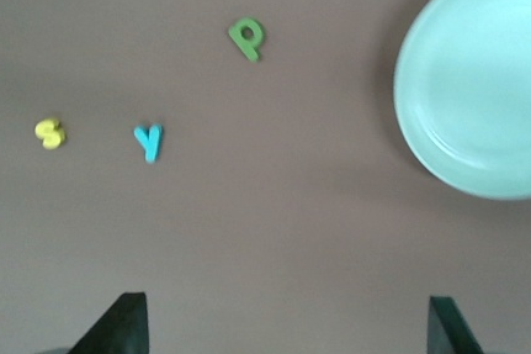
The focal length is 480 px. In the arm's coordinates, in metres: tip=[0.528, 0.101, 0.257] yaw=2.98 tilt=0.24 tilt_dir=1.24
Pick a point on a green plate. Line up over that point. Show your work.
Green plate: at (522, 75)
Spot straight below the gripper: (319, 95)
Offset right in the image ≈ 0.168 m
Offset up in the image ≈ 0.019 m
Image right, in the arm's axes = (cos(yaw), sin(yaw)) = (cos(2.98), sin(2.98)) = (-0.987, 0.161)
Image up, in the arm's axes = (-sin(yaw), cos(yaw)) = (-0.161, -0.987)
Move = offset right × image right + offset up × image up = 0.168 × (-0.987, 0.161) + 0.019 × (-0.161, -0.987) = (-0.169, 0.008) m
Target = tip + move = (0.528, 0.101) + (-0.169, 0.008) = (0.359, 0.109) m
Distance to move = √((-0.169)² + 0.008²) = 0.169 m
Lined up before the move (within 0.02 m)? 0.169 ≥ 0.02, so no
